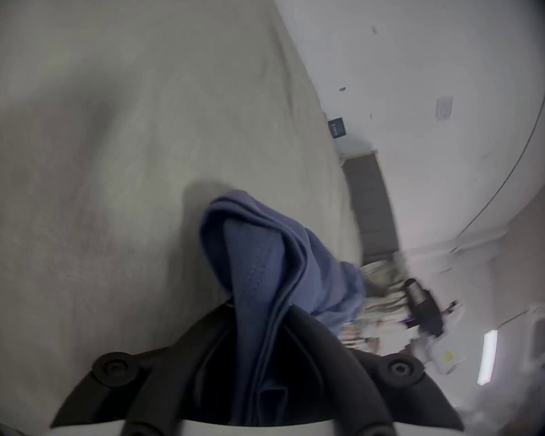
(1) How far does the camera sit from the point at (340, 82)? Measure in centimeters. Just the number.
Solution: 91.5
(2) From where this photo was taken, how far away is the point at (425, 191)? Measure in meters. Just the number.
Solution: 1.741
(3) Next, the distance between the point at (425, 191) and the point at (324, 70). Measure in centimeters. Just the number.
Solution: 175.3
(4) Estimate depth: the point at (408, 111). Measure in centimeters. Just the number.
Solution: 99.5
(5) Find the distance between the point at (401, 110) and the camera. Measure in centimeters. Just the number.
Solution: 100.3
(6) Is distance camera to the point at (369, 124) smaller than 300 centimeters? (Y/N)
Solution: Y.
